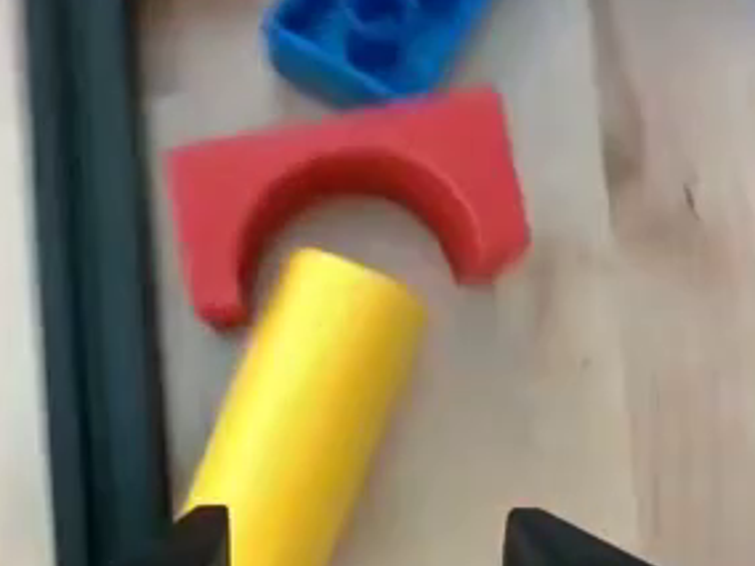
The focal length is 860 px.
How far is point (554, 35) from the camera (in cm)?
17.9
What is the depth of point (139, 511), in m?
0.160
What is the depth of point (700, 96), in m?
0.178
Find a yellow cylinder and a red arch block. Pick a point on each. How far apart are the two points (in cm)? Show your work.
Yellow cylinder: at (328, 357), depth: about 15.0 cm
Red arch block: at (418, 152), depth: about 15.0 cm
Difference in the image plane: about 3.9 cm
Depth difference = 15.0 - 15.0 = 0.0 cm
Total distance = sqrt(difference in the image plane^2 + depth difference^2) = sqrt(3.9^2 + 0.0^2) = 3.9 cm
